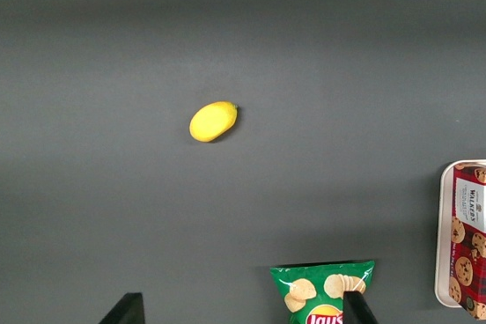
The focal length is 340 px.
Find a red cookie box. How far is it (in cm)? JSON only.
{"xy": [481, 187], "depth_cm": 47.5}
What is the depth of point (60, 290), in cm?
63.4
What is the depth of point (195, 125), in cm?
53.3
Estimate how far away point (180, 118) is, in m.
0.569
